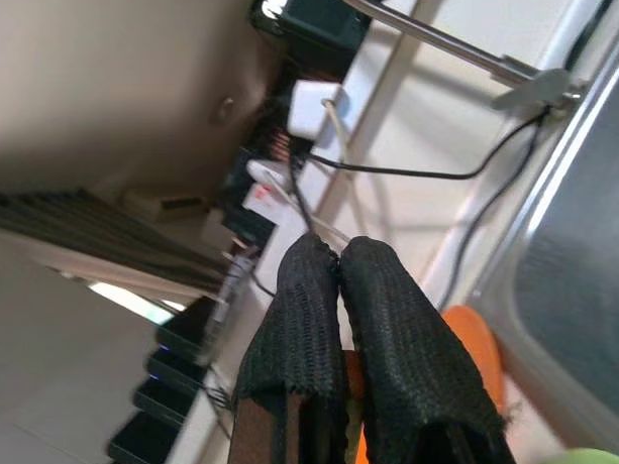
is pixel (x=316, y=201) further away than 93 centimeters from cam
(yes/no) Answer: no
